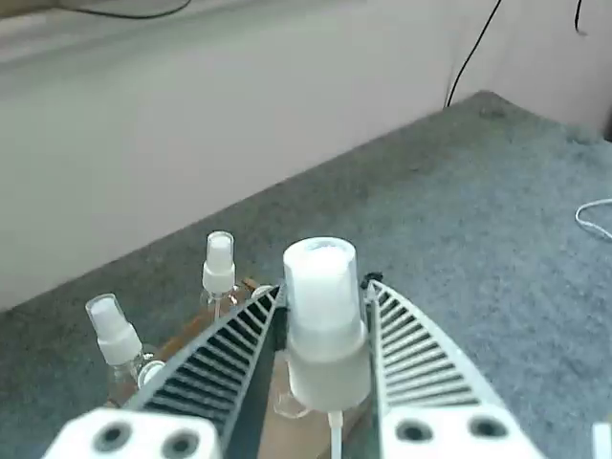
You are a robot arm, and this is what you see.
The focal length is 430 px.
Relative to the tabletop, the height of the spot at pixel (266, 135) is 7.5 cm.
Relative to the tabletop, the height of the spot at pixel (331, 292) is 25.3 cm.
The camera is 34.3 cm above the tabletop.
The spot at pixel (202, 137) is 10.4 cm above the tabletop.
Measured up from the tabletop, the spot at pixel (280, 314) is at 24.1 cm.
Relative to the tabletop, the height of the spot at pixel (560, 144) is 0.0 cm.
